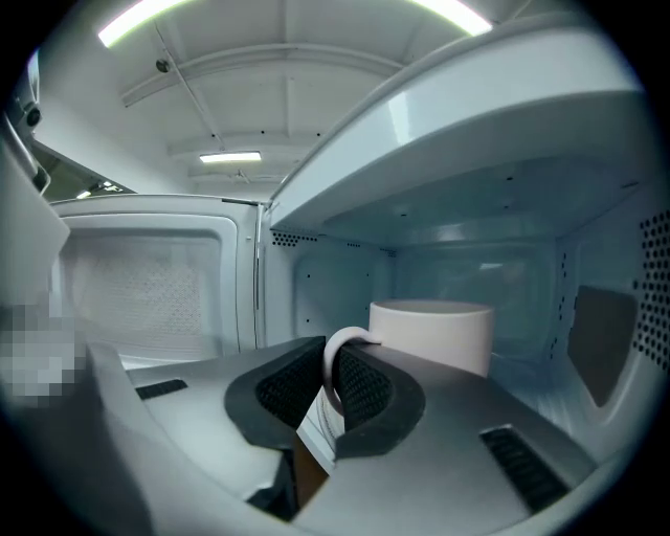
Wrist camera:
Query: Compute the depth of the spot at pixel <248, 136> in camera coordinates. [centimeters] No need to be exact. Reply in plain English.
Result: It's 243 cm away.
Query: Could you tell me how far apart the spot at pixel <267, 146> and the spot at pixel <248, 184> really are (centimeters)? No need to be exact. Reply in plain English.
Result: Roughly 151 cm.
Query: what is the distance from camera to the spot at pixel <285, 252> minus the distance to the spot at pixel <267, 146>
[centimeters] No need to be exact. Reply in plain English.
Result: -234 cm, approximately.
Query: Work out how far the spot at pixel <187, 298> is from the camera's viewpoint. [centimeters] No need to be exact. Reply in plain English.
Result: Depth: 14 cm.
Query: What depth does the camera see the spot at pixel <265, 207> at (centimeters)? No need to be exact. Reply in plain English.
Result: Somewhere near 17 cm.
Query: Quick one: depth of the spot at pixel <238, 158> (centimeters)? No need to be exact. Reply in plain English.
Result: 232 cm from the camera.
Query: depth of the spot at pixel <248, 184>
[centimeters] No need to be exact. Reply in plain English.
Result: Its depth is about 366 cm.
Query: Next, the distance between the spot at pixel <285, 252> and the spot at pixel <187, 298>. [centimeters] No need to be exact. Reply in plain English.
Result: roughly 12 cm
